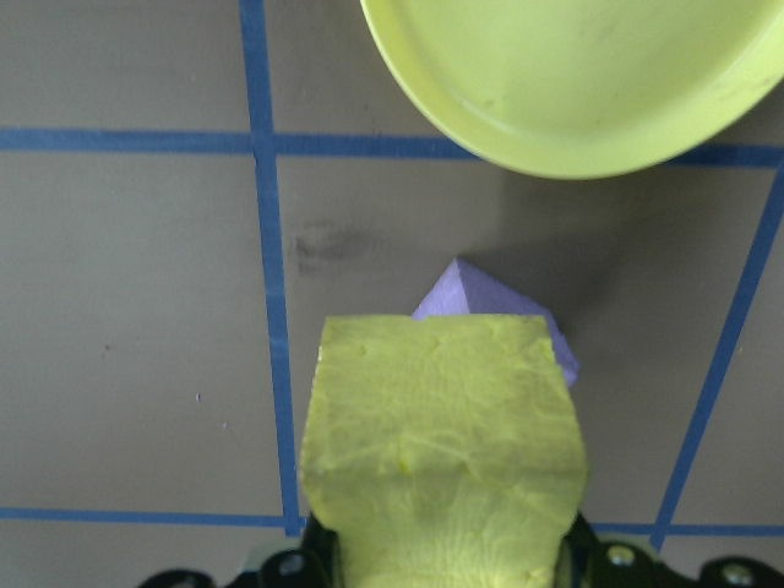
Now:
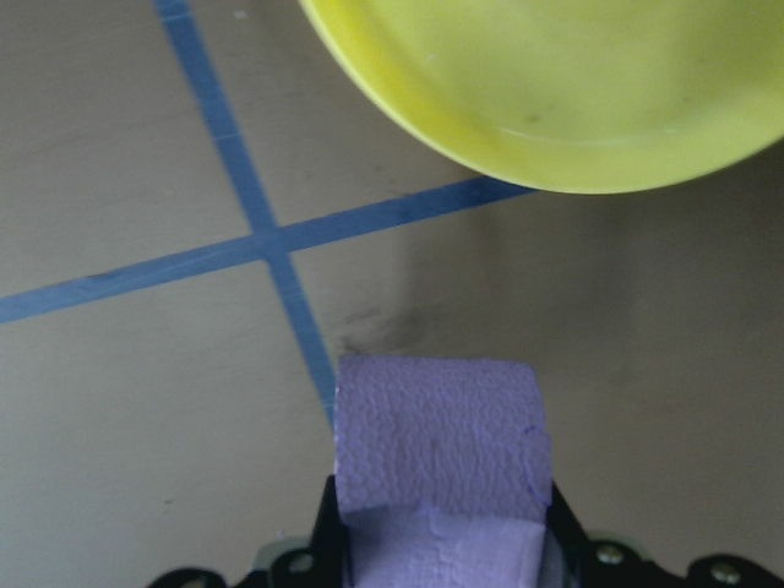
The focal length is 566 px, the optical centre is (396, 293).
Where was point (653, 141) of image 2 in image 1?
[569, 145]
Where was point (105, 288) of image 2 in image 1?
[112, 143]
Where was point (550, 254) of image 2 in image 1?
[476, 213]
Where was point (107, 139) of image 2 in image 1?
[154, 19]
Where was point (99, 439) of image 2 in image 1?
[64, 274]
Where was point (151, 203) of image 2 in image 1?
[174, 83]
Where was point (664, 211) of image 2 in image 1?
[566, 203]
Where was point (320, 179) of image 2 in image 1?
[317, 103]
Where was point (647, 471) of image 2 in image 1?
hidden
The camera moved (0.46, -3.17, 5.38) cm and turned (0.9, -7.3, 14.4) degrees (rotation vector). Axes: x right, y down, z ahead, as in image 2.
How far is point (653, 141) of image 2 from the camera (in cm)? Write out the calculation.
In image 1: (569, 145)
Lens distortion: small
With the camera's turn undone = (569, 145) rotated by (-0.9, 7.3, -14.4) degrees = (606, 99)
Shift in x = 606 - 653 = -47 px
Pixels from centre = 606 - 396 = 210 px
Depth = (focal length * move right - pixels from centre * move ahead) / shift = (566 * 0.46 - 210 * 5.38) / (-47) = (260.36 - 1129.8) / (-47) = -869.44 / (-47) = 18.5 cm
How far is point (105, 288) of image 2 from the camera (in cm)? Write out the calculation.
In image 1: (112, 143)
Lens distortion: small
With the camera's turn undone = (112, 143) rotated by (-0.9, 7.3, -14.4) degrees = (172, 223)
Shift in x = 172 - 105 = 67 px
Pixels from centre = 172 - 396 = -224 px
Depth = (focal length * move right - pixels from centre * move ahead) / shift = (566 * 0.46 - (-224) * 5.38) / 67 = (260.36 - (-1205.12)) / 67 = 1465.48 / 67 = 21.9 cm
